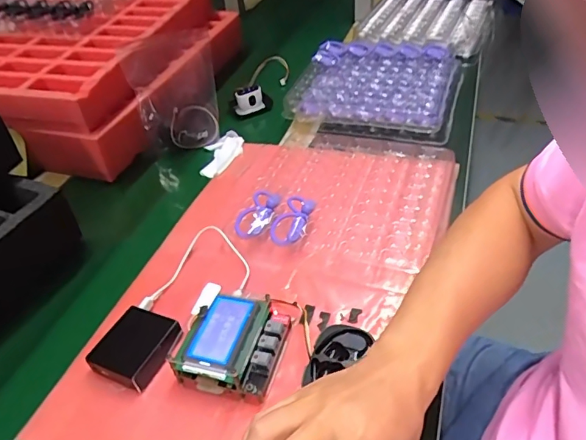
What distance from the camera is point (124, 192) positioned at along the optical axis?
739 mm

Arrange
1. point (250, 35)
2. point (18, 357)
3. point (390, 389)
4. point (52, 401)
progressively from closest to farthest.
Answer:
point (390, 389) → point (52, 401) → point (18, 357) → point (250, 35)

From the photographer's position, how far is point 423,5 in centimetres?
105.9

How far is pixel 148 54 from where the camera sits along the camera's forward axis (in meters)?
0.767

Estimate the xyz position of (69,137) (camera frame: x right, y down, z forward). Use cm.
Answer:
(-32.7, -12.1, 70.0)

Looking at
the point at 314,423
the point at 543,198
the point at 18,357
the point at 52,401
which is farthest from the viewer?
the point at 18,357

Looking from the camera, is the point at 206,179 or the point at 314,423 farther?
the point at 206,179

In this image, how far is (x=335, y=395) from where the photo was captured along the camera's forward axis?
1.030 feet

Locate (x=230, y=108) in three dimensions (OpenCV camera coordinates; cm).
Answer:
(-11.7, -20.9, 89.8)

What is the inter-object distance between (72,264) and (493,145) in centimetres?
151.3

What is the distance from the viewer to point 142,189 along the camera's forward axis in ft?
2.503

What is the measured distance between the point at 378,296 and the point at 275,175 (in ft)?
0.821

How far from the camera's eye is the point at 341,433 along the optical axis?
290 millimetres

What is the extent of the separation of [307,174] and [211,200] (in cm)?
14.1

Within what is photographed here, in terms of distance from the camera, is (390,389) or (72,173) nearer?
(390,389)

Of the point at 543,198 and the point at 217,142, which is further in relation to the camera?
the point at 217,142

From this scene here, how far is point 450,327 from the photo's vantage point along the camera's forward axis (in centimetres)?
38.8

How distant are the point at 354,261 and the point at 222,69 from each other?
595 millimetres

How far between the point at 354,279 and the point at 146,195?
397 millimetres

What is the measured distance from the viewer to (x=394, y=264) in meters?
0.550

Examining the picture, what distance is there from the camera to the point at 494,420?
0.535 metres

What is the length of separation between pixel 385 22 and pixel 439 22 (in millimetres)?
109

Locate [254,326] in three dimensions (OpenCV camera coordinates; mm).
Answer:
(-38, 104, 464)
